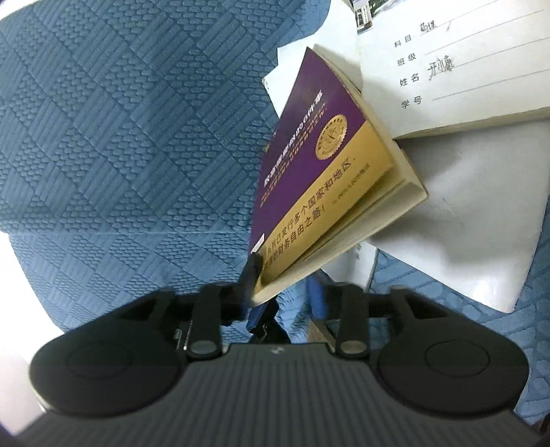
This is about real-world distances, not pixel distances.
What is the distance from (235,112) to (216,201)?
120 mm

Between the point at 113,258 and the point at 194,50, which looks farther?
the point at 113,258

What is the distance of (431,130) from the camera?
124mm

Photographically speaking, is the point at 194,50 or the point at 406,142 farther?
the point at 194,50

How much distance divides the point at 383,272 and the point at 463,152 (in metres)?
0.110

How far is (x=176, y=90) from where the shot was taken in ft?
0.873

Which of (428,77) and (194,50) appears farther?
(194,50)

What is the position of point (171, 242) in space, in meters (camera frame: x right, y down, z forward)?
(-0.175, 0.045, 0.388)

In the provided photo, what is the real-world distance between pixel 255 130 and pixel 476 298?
0.302 meters

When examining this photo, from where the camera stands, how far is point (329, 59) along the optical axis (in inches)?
8.13

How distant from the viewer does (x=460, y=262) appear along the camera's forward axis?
11.9 cm

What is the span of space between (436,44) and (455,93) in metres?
0.036

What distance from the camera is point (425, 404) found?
0.034 m

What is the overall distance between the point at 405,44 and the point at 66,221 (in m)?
0.434

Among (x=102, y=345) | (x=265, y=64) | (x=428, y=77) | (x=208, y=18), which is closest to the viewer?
(x=102, y=345)

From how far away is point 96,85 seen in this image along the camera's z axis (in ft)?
0.735

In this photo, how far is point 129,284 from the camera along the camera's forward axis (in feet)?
1.347

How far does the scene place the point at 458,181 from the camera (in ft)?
0.380

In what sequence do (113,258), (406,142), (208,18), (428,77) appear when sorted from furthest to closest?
(113,258) > (208,18) > (406,142) > (428,77)

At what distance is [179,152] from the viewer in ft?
0.984

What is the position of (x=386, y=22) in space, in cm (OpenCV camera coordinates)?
(7.8, -14.0, 13.5)

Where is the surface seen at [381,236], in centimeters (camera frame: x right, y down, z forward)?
(7.6, 1.6, 18.1)

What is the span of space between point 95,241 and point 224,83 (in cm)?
31.8
